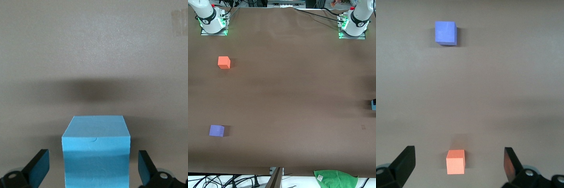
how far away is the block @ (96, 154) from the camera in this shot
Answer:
about 138 millimetres
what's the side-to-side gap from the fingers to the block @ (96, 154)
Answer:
right 3 millimetres
